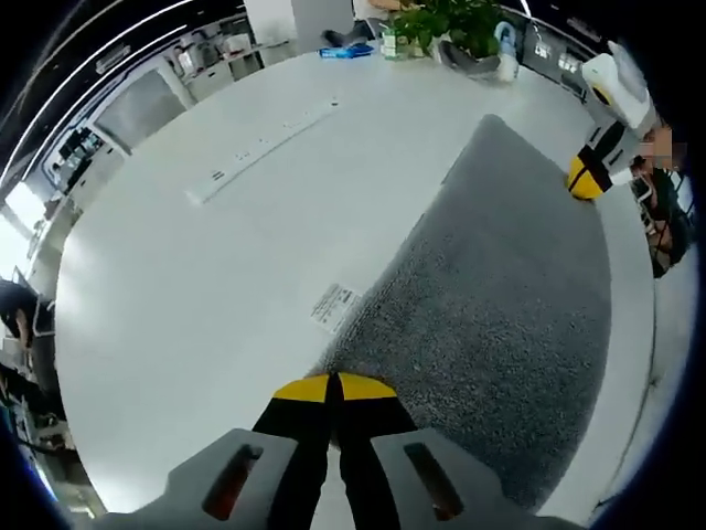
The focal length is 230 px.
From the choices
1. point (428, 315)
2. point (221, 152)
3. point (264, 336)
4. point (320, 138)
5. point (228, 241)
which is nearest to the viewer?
point (428, 315)

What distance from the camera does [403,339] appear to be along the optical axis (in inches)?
4.69

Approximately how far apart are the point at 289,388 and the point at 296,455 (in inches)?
1.61

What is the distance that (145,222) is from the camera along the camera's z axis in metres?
0.231

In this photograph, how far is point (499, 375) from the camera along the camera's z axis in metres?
0.101

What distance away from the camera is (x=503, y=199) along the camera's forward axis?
0.149m

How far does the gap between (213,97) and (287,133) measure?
0.532m

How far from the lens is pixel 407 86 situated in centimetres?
32.1

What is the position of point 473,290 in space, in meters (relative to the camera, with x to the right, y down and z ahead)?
(0.078, 0.014, 0.125)

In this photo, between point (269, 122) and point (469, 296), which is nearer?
point (469, 296)

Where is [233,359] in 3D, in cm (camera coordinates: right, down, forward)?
(-7.5, 6.2, 13.7)

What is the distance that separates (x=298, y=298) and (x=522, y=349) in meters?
0.150

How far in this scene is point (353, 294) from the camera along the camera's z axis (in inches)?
5.88

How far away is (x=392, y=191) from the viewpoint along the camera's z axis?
7.40 inches

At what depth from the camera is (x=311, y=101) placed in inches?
12.41

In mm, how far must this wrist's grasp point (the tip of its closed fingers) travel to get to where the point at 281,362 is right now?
38

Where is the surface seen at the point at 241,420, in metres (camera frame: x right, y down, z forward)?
(-0.066, 0.098, 0.117)

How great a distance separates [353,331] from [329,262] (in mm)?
56

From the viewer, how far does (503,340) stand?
0.360 feet

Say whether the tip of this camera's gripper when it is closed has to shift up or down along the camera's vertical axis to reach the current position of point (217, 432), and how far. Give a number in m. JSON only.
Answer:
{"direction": "down", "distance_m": 0.061}

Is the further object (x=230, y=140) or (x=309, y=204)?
(x=230, y=140)

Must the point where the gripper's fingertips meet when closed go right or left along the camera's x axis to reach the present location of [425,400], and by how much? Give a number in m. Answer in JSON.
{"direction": "right", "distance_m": 0.045}

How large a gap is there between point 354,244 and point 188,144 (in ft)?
1.336

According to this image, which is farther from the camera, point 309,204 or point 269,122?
point 269,122

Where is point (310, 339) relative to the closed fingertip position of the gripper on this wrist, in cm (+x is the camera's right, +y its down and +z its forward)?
(-1.8, -0.7, 1.4)

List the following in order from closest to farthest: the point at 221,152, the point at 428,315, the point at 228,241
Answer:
the point at 428,315 < the point at 228,241 < the point at 221,152

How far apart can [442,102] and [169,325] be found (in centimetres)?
45.7
